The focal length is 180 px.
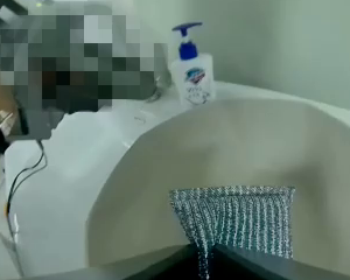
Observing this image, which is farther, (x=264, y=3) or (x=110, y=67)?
(x=264, y=3)

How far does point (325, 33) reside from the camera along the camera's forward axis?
237mm

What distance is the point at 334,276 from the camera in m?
0.04

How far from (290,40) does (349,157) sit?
11.30 inches

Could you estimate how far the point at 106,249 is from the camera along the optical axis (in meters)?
0.15

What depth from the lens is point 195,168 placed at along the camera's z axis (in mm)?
245

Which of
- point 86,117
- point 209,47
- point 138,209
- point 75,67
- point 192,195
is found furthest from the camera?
point 86,117

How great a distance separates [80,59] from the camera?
15.7 centimetres

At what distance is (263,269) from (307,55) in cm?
40.7

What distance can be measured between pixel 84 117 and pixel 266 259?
703mm

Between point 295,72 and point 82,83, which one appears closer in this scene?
point 82,83

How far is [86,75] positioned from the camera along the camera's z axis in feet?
0.53

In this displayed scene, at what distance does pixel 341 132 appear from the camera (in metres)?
0.15

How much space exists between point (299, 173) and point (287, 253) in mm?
155

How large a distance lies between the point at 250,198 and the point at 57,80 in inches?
7.76

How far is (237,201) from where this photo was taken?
10.8 cm

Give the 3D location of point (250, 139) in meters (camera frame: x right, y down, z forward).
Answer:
(0.108, -0.002, 0.240)

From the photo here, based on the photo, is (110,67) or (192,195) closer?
(192,195)

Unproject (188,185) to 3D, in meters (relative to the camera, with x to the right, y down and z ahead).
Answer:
(0.017, 0.063, 0.236)

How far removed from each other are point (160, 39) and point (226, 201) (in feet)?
2.08

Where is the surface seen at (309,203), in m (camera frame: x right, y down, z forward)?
(0.171, 0.079, 0.175)

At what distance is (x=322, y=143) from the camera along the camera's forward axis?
174 millimetres

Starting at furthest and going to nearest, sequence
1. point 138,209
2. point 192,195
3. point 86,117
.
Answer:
1. point 86,117
2. point 138,209
3. point 192,195
